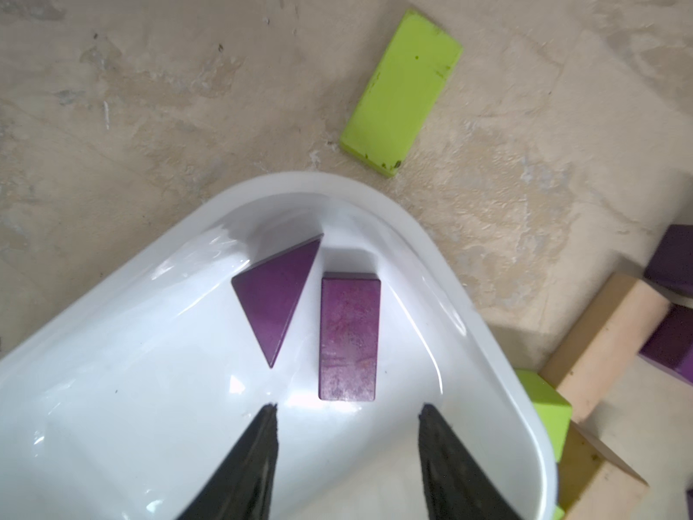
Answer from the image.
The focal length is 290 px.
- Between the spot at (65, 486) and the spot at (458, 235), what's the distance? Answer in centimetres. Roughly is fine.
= 25
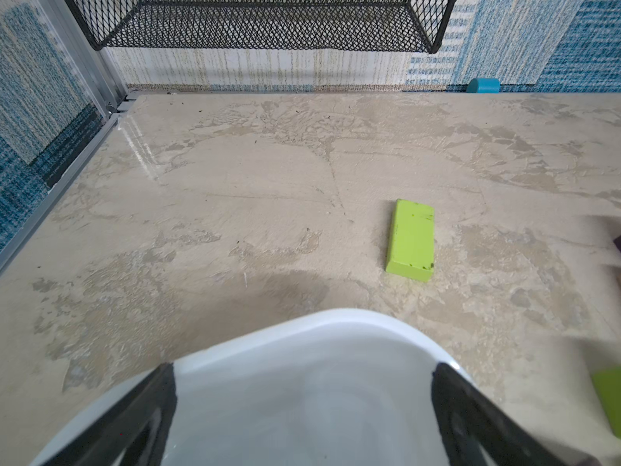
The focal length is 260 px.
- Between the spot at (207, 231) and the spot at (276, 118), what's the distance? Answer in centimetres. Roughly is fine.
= 16
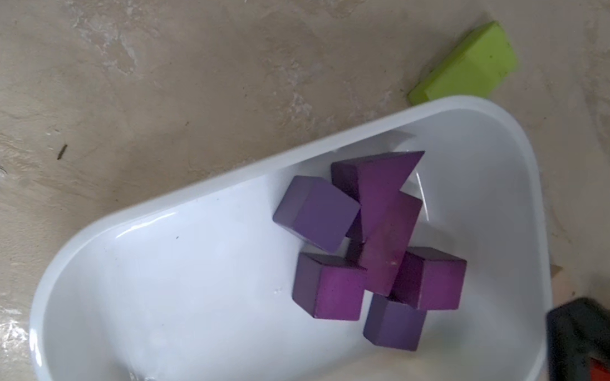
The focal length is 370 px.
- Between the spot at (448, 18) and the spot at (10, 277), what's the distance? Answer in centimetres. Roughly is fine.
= 29
